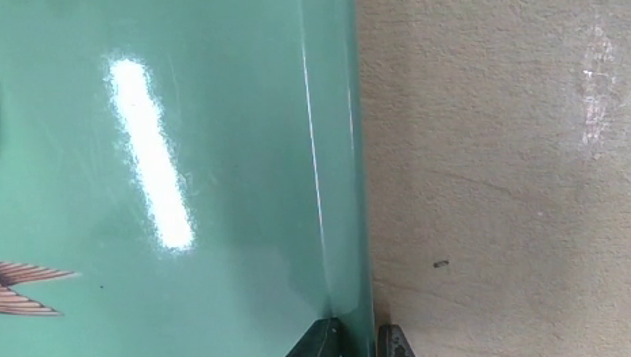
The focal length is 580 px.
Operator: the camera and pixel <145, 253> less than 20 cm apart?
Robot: Yes.
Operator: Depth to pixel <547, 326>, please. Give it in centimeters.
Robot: 14.4 cm.
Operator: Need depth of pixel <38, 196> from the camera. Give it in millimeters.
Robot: 143 mm.
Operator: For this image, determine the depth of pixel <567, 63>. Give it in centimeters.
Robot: 11.9 cm.
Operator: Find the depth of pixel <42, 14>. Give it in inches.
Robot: 5.0 in.
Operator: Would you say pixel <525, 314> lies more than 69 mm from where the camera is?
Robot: Yes.
